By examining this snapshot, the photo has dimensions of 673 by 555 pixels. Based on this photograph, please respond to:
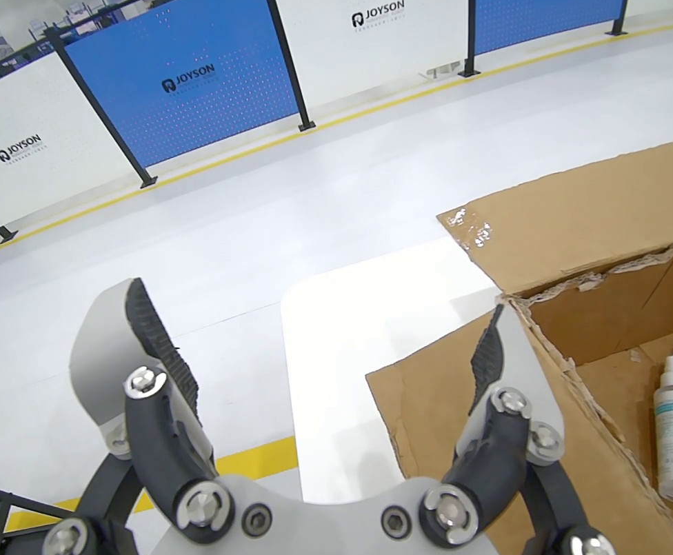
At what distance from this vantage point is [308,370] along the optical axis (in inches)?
16.20

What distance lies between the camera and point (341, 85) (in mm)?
2609

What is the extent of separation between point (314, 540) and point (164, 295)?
5.965 feet

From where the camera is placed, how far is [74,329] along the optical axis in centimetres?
161.3

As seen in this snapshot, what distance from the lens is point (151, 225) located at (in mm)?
2183

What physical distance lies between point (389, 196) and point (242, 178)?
1.128 metres

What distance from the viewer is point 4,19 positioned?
2588mm

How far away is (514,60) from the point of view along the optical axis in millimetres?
2857

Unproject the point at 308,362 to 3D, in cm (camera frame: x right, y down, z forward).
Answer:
(-3.6, 10.9, 41.9)

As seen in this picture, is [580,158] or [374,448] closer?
[374,448]

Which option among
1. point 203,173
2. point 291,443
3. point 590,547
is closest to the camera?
point 590,547

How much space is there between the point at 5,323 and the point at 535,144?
3.250m

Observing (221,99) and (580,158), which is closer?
(580,158)

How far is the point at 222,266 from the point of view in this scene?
1718 mm

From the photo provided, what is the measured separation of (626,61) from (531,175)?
1807 millimetres

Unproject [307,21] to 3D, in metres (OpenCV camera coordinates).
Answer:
(-0.203, -1.780, 2.296)

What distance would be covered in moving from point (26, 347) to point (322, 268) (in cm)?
162.8

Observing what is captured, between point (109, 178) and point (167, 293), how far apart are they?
1.662 metres

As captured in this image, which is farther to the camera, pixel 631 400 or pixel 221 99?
pixel 221 99

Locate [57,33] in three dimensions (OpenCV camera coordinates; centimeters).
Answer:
(-182.1, -160.7, 198.9)

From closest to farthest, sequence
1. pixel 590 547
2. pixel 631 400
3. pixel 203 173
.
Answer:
pixel 590 547
pixel 631 400
pixel 203 173

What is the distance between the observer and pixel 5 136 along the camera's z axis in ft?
7.346

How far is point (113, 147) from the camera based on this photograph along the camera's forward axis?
2490 millimetres
